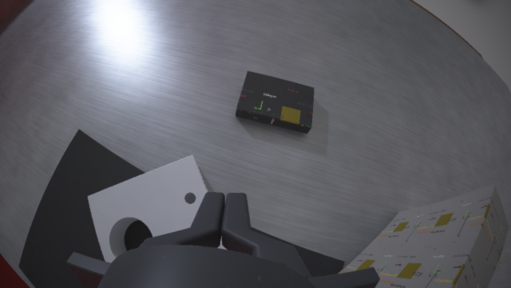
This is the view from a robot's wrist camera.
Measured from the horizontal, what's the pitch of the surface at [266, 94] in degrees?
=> 0°.
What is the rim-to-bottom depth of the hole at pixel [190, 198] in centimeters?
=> 1 cm.
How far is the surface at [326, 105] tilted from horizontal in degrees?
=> 0°.
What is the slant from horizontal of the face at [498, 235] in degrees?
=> 0°.
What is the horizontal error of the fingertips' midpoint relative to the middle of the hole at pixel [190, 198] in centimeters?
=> 3 cm.
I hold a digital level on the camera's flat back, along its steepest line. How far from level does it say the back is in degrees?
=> 24°.
